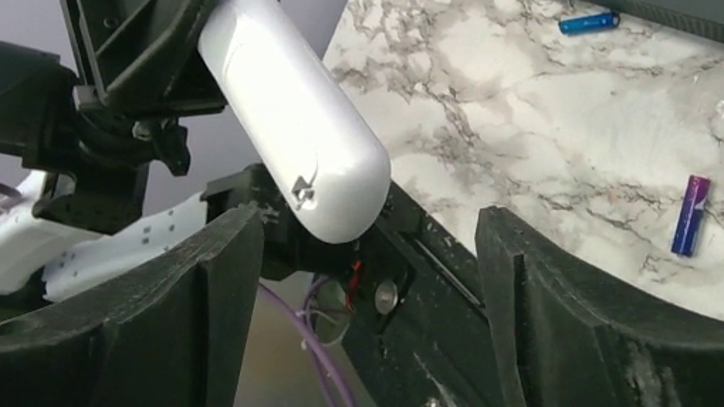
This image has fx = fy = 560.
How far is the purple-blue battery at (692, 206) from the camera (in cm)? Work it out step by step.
Actual span ~ 4.1 cm
Opposite edges: (681, 253), (700, 178)
Span in pixels = sqrt((700 - 681)**2 + (253 - 178)**2) = 77 px
Distance from the camera = focal length * actual span / span in pixels = 560 * 4.1 / 77 = 29.8 cm
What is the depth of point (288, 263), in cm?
47.8
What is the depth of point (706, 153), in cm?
30.3
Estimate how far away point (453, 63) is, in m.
0.50
